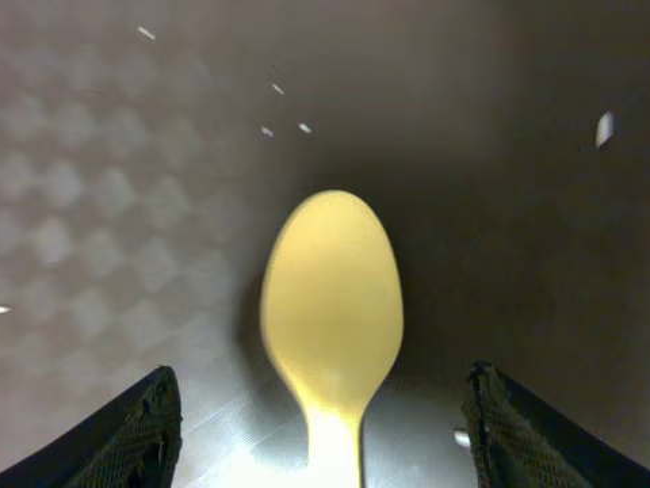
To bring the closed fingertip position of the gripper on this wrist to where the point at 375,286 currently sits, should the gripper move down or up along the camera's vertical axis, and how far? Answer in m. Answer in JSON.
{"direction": "up", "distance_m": 0.024}

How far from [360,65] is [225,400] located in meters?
0.096

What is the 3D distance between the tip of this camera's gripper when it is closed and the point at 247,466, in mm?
37

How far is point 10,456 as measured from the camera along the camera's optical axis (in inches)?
5.13

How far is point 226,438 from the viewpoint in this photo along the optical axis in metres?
0.118

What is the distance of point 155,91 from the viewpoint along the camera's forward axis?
0.125 metres

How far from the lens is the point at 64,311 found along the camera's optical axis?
12.8 cm

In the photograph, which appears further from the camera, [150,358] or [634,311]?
[150,358]

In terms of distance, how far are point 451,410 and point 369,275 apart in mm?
40

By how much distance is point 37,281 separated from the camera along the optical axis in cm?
13.0

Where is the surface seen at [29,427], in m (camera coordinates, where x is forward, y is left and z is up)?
(0.129, 0.089, -0.055)

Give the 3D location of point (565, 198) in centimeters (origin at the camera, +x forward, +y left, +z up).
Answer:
(10.6, -5.7, 1.1)

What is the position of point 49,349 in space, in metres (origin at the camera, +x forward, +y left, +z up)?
(0.129, 0.083, -0.031)

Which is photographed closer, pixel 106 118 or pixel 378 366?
pixel 378 366

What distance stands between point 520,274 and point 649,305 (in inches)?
1.13

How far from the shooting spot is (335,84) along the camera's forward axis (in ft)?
0.381

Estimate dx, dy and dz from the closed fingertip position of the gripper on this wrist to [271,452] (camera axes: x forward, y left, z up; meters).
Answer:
(0.020, 0.012, -0.020)

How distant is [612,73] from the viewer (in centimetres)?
10.5

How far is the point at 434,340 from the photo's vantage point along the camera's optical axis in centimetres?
11.0

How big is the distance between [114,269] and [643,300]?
13.7 cm

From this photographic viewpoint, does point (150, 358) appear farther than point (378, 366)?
Yes

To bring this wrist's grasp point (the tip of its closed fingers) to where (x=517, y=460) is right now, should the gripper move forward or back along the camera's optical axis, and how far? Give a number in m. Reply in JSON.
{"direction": "back", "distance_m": 0.032}

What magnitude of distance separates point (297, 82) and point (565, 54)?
0.067 metres

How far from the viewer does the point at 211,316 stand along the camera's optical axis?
12.0 cm

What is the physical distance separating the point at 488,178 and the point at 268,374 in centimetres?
7.6
